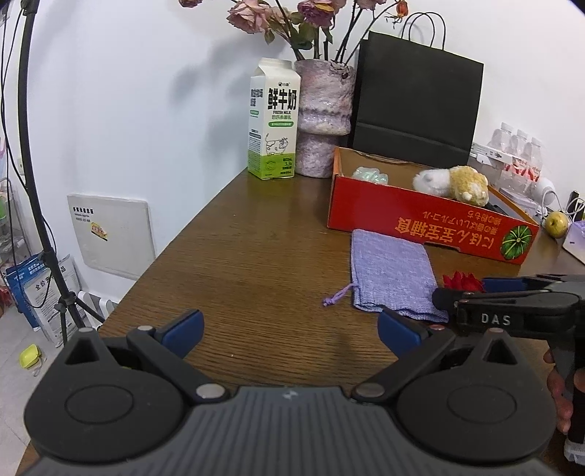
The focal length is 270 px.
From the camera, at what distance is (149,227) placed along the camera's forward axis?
2.634 feet

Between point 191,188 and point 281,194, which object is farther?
point 191,188

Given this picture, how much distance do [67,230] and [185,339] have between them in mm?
1194

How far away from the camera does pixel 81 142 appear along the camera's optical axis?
683 millimetres

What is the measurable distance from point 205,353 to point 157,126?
694 millimetres

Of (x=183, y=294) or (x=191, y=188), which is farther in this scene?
(x=191, y=188)

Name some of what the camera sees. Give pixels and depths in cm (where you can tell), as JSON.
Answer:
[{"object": "rose", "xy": [461, 281]}, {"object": "black paper bag", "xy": [417, 103], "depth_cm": 44.8}, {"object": "milk carton", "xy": [272, 121], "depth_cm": 45.8}, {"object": "apple", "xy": [557, 223]}, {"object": "pouch", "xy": [393, 275], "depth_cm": 26.3}]

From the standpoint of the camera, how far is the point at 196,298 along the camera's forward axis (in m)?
0.222

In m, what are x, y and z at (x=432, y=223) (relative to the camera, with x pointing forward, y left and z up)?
(0.318, -0.182, 0.026)

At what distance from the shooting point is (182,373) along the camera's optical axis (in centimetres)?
6.5

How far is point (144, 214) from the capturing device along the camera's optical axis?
77.9 cm

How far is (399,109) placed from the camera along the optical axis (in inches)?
18.19

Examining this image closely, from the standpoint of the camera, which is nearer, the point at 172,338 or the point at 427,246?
the point at 172,338

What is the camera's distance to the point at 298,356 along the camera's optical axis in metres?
0.181

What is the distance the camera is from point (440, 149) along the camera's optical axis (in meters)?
0.478

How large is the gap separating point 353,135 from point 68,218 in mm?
1096

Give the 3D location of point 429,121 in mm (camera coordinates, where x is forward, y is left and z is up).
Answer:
(459, -278, 246)

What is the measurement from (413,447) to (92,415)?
0.068m
